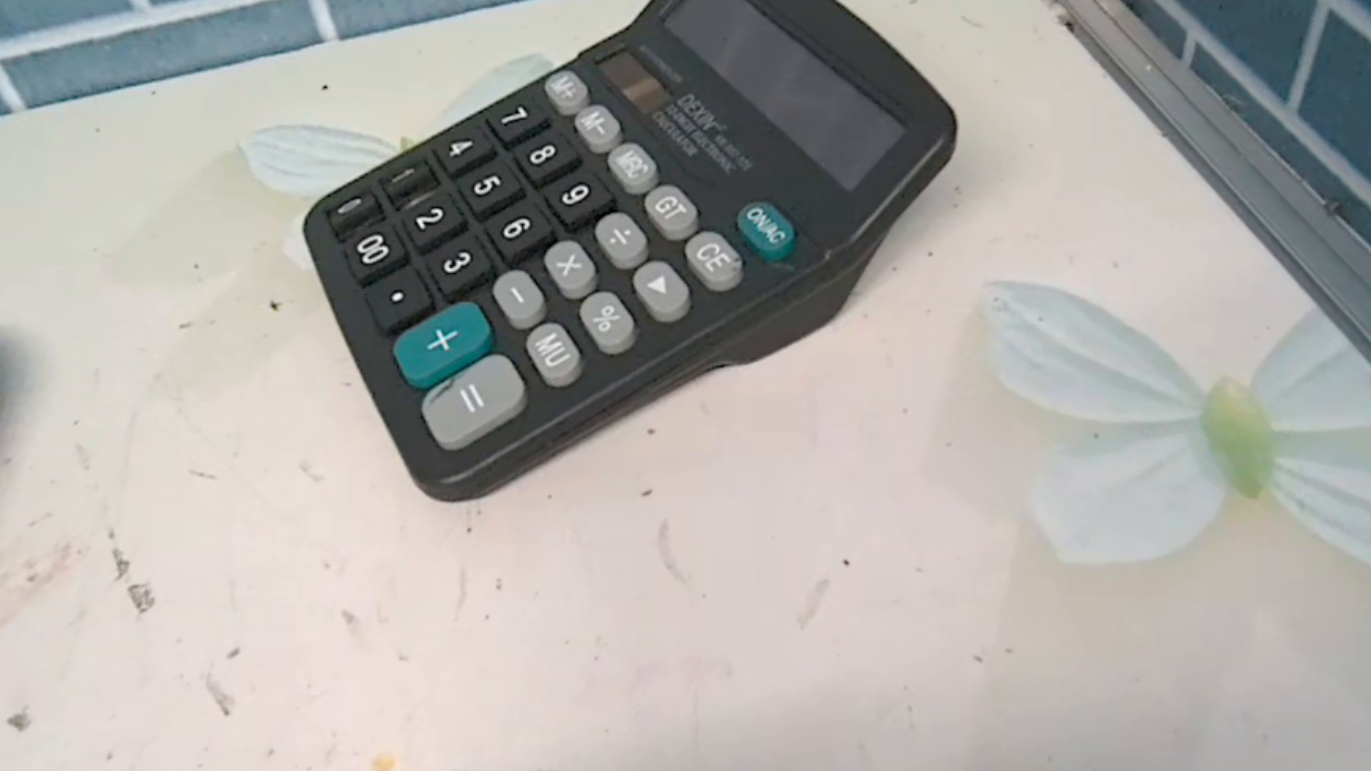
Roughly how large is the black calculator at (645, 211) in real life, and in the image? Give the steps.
True size ≈ 14.8 cm
Opposite edges: (372, 396), (891, 46)
Apparent size = sqrt((891 - 372)^2 + (396 - 46)^2) = 626 px
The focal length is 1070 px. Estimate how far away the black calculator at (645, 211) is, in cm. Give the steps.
Distance = focal length * true size / apparent size = 1070 * 14.8 / 626 = 25.3 cm
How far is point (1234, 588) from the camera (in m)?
0.209
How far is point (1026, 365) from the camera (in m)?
0.252
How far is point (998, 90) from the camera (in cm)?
32.3
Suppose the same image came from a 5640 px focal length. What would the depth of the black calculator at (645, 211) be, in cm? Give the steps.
Distance = focal length * true size / apparent size = 5640 * 14.8 / 626 = 133.3 cm
